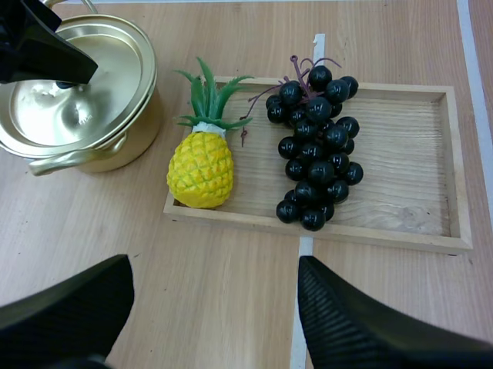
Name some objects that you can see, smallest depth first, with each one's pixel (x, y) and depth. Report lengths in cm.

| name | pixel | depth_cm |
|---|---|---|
| yellow toy pineapple | [200, 174] | 24.0 |
| black grape bunch | [317, 152] | 24.8 |
| wooden tray | [411, 194] | 27.1 |
| gold pot lid | [38, 118] | 27.3 |

